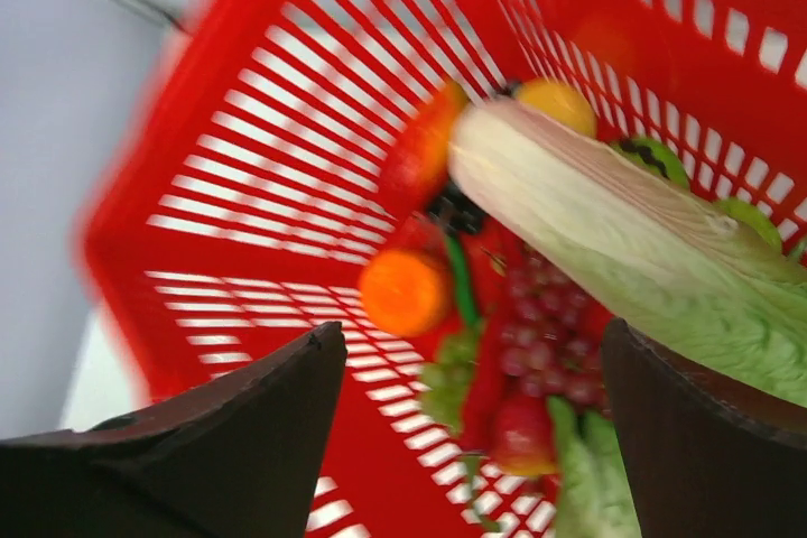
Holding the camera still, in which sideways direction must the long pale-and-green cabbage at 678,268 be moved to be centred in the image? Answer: left
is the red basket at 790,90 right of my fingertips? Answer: yes
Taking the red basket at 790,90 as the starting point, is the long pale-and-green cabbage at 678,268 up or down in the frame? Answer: down
